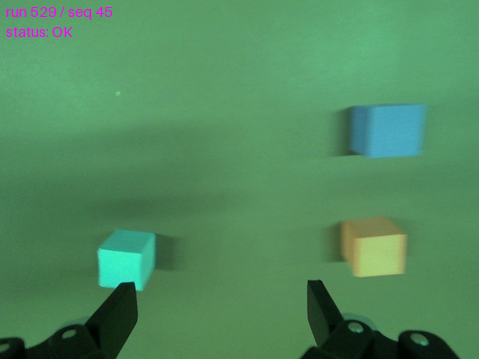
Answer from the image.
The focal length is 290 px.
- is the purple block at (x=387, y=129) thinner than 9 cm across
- Yes.
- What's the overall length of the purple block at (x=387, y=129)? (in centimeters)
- 9.0 cm.
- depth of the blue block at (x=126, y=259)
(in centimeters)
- 38.7 cm.
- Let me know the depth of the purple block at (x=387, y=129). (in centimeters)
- 32.9 cm.
